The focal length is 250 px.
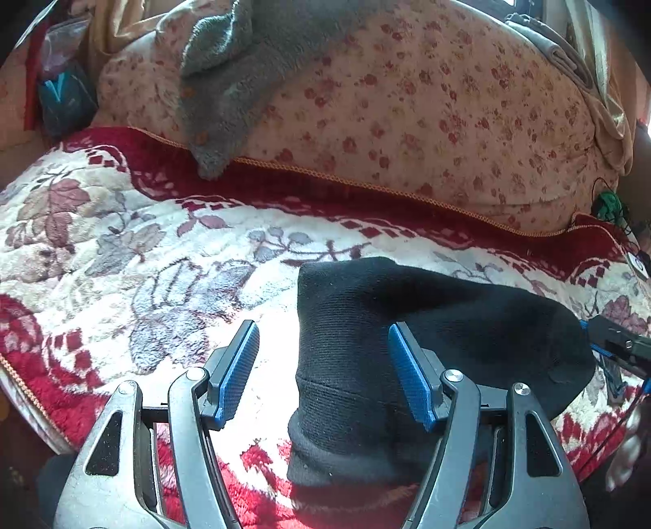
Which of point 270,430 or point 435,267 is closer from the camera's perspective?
point 270,430

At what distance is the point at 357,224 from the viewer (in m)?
0.358

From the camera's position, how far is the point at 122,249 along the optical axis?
10.37 inches

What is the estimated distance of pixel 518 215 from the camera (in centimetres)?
42.1

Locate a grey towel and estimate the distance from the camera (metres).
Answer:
(228,86), 0.341 metres

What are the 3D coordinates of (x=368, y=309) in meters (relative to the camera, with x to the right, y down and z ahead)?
(0.029, 0.027, 0.157)

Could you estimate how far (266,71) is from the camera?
13.24 inches

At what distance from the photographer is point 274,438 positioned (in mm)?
143

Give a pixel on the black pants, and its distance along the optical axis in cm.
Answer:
(427, 322), 15.5 cm

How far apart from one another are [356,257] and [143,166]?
1.450 ft

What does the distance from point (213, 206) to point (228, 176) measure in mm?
83

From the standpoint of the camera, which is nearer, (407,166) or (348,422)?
(348,422)

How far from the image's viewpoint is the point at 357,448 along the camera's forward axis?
0.106 metres

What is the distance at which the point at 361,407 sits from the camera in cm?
11.9

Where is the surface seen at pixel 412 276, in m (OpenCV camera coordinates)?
(0.063, 0.007, 0.167)

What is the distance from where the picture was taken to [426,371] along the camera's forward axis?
0.254 feet

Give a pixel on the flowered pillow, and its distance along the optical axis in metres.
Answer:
(427,122), 0.385 metres

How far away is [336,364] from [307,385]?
0.021 meters

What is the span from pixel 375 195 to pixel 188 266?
0.325 m

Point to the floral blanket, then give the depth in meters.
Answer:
[122, 252], 0.257 meters

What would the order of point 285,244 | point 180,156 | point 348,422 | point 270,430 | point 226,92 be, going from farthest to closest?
point 180,156 > point 226,92 > point 285,244 > point 270,430 > point 348,422
